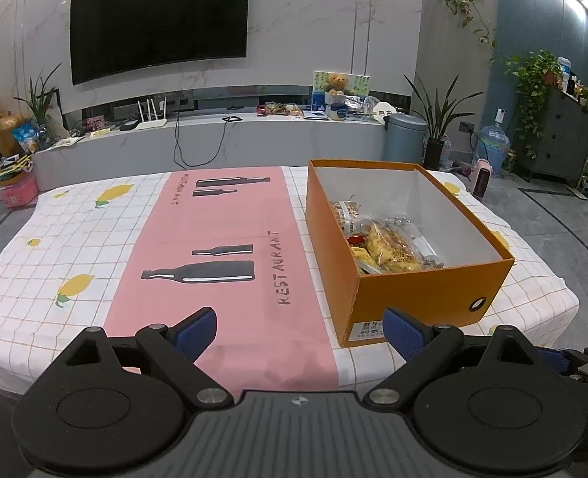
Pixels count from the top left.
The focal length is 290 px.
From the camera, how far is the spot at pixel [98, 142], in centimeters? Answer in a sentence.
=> The spot at pixel [98, 142] has a depth from the camera of 142.1 cm.
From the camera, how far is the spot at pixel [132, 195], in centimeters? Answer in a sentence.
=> The spot at pixel [132, 195] has a depth from the camera of 59.4 cm.
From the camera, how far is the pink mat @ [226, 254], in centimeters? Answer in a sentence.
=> The pink mat @ [226, 254] has a depth from the camera of 44.5 cm.
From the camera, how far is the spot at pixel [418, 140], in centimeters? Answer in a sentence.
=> The spot at pixel [418, 140] has a depth from the camera of 152.6 cm.
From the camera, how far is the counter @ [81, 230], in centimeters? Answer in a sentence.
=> The counter @ [81, 230] has a depth from the camera of 48.1 cm.
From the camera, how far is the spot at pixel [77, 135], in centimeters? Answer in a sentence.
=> The spot at pixel [77, 135] has a depth from the camera of 149.9 cm.
